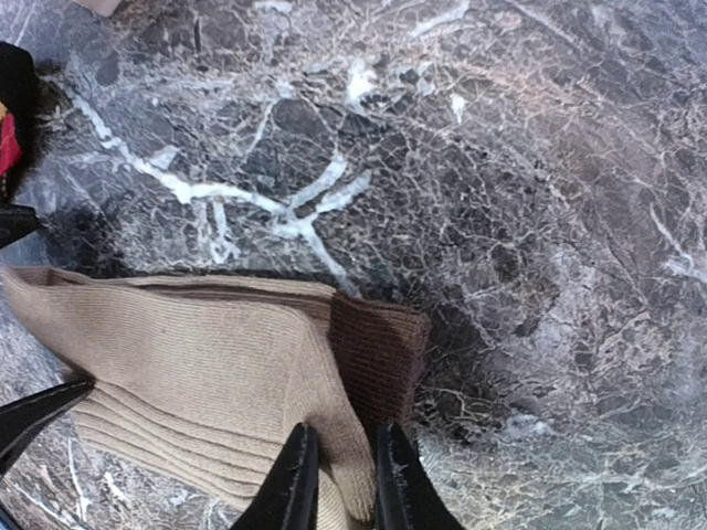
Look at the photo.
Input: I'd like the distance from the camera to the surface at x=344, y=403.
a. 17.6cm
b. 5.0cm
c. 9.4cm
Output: c
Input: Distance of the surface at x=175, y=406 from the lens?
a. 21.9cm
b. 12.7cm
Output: b
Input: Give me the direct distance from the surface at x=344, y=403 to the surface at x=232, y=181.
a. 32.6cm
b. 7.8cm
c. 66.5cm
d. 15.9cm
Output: b
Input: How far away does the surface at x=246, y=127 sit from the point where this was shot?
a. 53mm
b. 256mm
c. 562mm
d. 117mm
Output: d
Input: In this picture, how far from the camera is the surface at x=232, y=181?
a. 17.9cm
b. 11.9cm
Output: b
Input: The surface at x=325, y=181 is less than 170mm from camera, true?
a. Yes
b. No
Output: a
